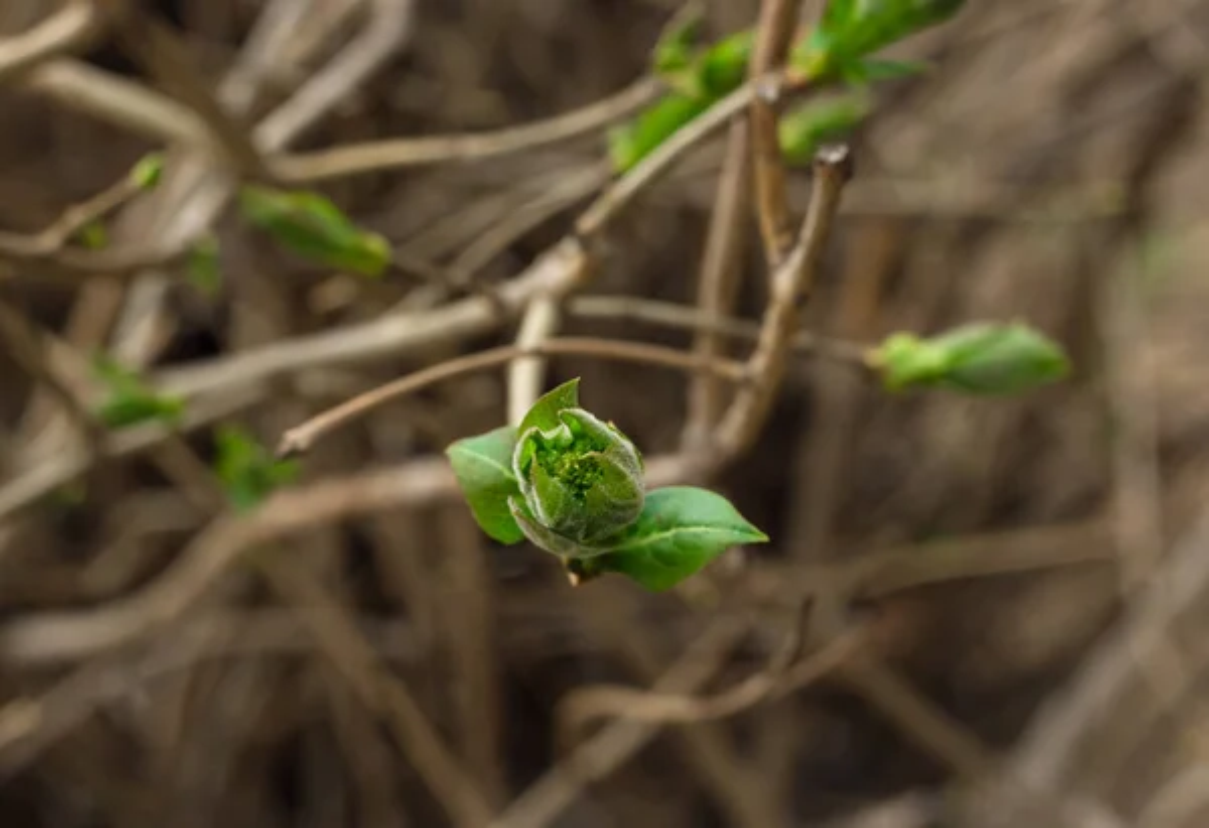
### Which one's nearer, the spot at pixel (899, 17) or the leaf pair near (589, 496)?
The nearer to the camera, of the spot at pixel (899, 17) and the leaf pair near (589, 496), is the leaf pair near (589, 496).

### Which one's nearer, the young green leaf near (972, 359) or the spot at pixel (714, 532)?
The nearer to the camera, of the young green leaf near (972, 359) and the spot at pixel (714, 532), is the spot at pixel (714, 532).

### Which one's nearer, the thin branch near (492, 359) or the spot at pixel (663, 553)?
The nearer to the camera, of the thin branch near (492, 359) and the spot at pixel (663, 553), is the spot at pixel (663, 553).

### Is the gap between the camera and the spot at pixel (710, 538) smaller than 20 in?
yes

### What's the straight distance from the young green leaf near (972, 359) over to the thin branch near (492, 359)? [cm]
A string stretched from the young green leaf near (972, 359) to the thin branch near (492, 359) would measure 7.9 cm.

